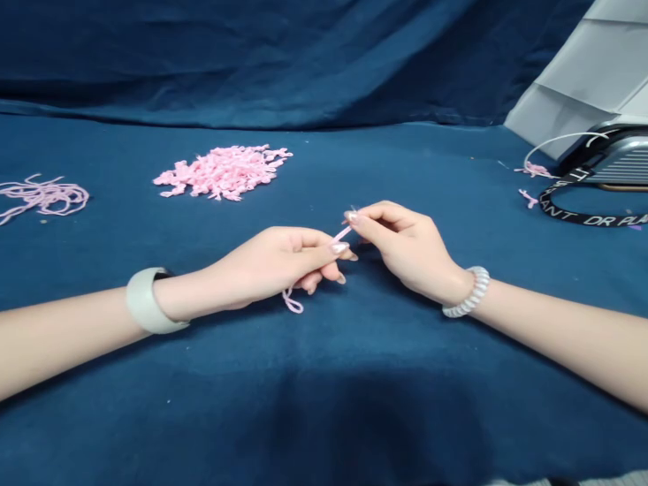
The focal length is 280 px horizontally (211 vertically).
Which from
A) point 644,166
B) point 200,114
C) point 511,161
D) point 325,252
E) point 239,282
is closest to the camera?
point 239,282

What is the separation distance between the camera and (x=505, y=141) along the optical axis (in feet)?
1.85

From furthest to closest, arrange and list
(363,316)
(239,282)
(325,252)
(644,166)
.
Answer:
1. (644,166)
2. (363,316)
3. (325,252)
4. (239,282)

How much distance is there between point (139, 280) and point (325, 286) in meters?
0.15

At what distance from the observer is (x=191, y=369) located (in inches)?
8.71

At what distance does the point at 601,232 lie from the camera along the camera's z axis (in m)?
0.35

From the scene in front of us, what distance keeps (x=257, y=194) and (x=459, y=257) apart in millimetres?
274

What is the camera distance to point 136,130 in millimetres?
525

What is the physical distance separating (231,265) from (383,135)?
20.39 inches

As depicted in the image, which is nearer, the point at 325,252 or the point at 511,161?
the point at 325,252

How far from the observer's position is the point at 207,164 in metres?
0.39

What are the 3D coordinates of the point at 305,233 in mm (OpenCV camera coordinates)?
(-15, -11, 234)

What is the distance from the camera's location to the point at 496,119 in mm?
585

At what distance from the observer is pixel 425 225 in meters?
0.24

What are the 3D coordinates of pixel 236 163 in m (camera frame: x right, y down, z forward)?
(-0.124, -0.150, 0.386)

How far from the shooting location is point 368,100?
49.2cm

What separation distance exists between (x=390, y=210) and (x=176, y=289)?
0.589 feet

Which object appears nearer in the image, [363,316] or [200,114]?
[363,316]

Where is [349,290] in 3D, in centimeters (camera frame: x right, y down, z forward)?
(2.5, 5.8, 27.2)

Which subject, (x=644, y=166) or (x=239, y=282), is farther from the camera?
(x=644, y=166)

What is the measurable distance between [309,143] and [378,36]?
249 millimetres

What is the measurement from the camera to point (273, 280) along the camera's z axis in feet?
0.67

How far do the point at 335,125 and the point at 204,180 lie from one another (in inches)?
13.19
